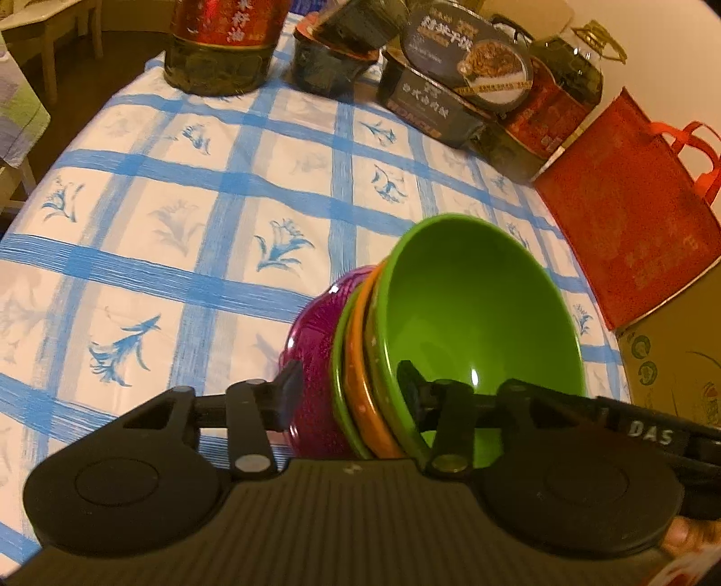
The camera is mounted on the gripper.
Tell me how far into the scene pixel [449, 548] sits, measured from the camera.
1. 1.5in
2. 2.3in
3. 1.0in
1. 1.5in
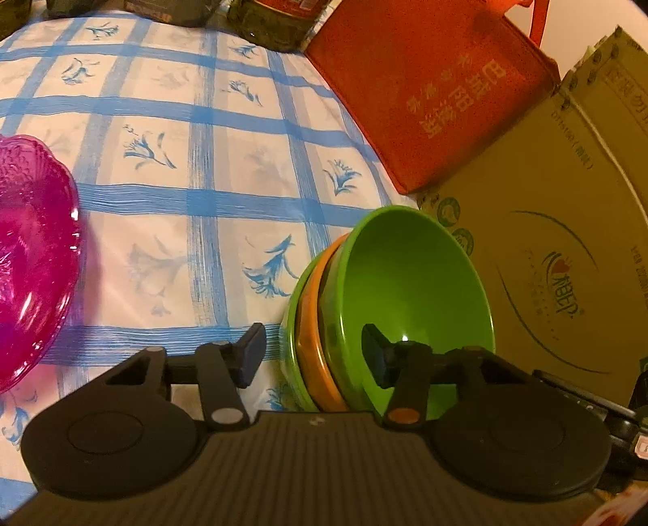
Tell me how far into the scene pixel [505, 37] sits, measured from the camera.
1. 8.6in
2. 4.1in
1. 8.6in
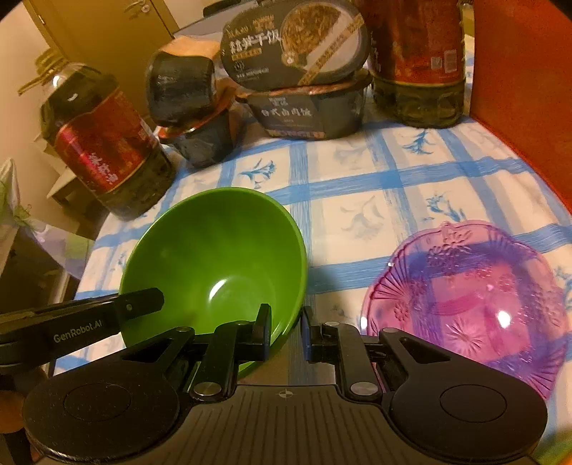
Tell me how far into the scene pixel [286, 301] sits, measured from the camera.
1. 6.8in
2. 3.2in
1. 6.8in
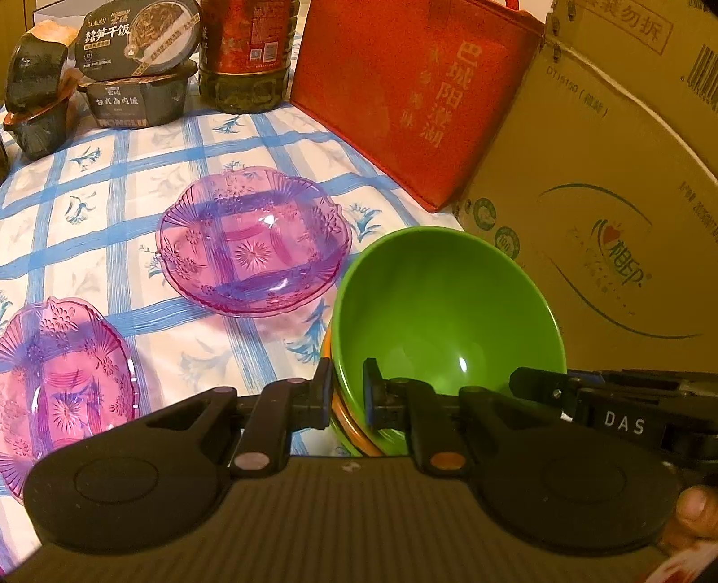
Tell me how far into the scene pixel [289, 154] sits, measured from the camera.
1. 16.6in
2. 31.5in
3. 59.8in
1. 16.6in
